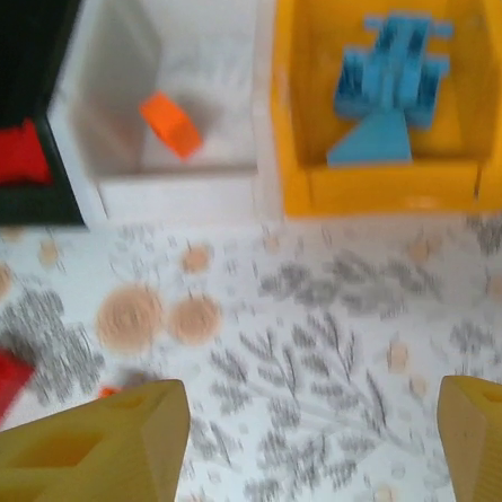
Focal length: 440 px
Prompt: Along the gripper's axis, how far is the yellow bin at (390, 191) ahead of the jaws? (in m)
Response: ~0.154 metres

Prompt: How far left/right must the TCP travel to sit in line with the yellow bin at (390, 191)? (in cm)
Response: right: 4.4 centimetres

